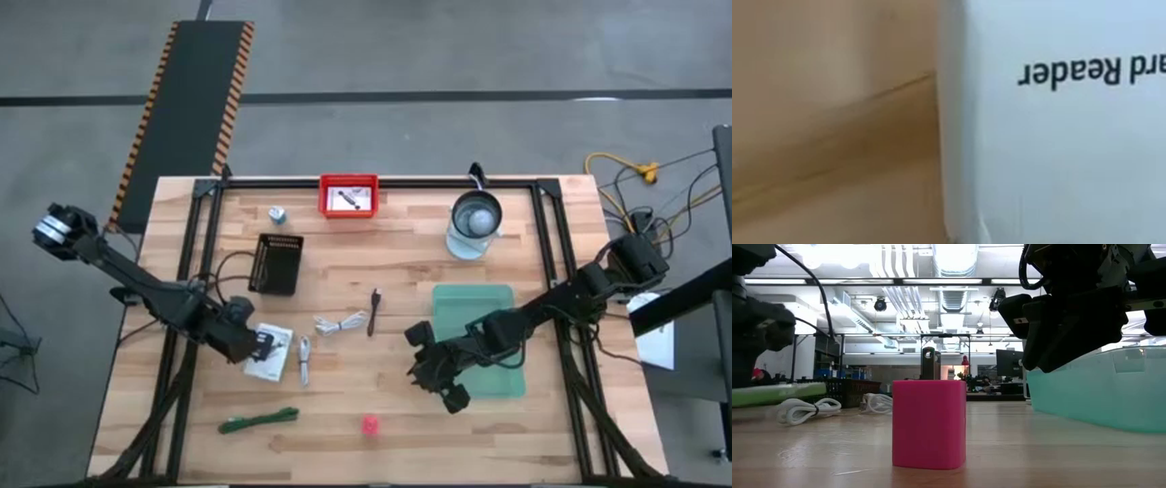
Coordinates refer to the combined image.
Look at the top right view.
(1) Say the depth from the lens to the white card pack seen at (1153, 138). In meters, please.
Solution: Roughly 0.11 m
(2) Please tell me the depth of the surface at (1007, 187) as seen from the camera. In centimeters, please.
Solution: Roughly 10 cm
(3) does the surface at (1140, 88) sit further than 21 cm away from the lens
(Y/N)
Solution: N
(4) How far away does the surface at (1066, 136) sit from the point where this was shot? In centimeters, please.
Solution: Roughly 10 cm
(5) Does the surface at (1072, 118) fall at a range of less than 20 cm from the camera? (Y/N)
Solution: Y
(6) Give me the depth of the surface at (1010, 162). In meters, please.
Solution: Roughly 0.10 m
